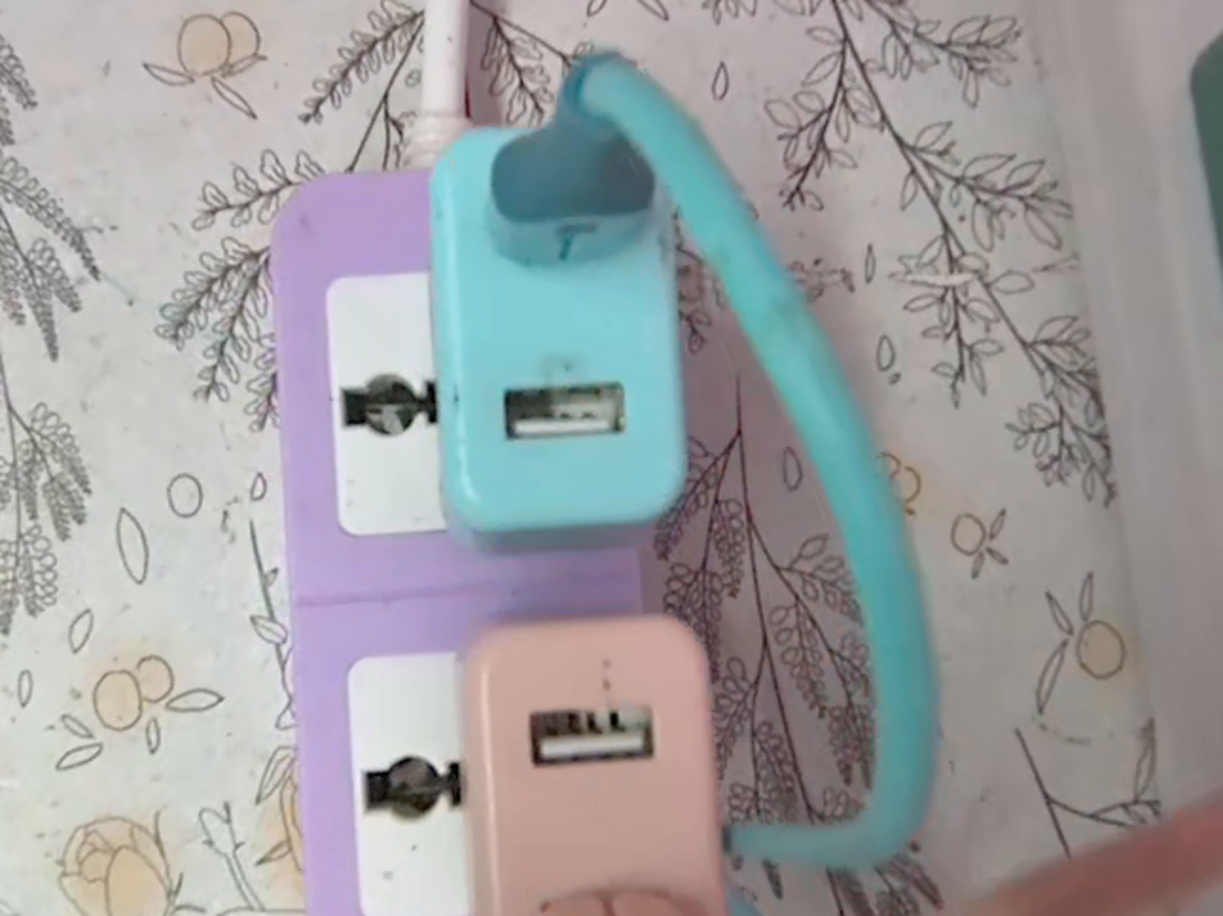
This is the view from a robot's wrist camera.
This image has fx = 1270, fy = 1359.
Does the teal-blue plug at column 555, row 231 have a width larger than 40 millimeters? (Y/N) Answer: N
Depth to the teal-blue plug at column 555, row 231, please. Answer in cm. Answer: 12.7 centimeters
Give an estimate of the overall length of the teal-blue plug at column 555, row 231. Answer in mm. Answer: 39 millimeters
